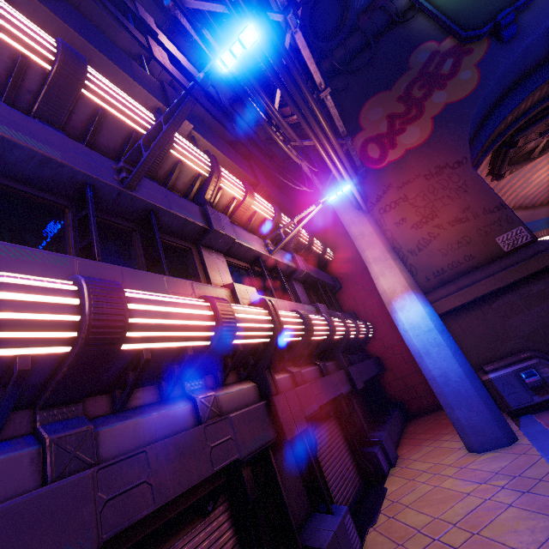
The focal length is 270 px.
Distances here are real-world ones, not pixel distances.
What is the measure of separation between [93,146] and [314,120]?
16.1 ft

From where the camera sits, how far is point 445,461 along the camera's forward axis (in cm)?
712

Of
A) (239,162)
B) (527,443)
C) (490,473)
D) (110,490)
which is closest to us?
(110,490)

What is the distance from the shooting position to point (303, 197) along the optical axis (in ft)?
58.3

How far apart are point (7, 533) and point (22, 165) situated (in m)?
4.18

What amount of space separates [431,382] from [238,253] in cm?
657

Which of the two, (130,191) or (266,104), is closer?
(130,191)

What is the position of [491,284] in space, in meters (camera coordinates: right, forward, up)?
(7.82, 9.87, -0.35)

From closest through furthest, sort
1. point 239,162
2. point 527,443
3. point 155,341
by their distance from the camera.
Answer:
point 155,341
point 527,443
point 239,162

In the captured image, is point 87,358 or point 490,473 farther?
point 490,473

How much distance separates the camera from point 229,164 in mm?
11117

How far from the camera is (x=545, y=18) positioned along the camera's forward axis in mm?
11102

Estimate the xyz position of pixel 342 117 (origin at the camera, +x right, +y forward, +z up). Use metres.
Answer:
(3.73, 15.02, 8.62)

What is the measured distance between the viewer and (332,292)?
49.9 feet

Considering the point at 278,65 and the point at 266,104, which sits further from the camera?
the point at 266,104

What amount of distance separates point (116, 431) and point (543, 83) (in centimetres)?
2043

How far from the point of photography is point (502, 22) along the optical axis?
11156mm

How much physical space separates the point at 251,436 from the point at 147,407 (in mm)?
1682

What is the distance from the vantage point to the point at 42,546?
6.71 feet

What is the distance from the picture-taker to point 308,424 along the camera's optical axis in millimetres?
6219

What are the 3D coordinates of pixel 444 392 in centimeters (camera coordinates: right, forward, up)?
(458, 738, -317)

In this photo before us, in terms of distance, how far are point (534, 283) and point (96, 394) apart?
1280 centimetres

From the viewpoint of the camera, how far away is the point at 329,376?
7984mm
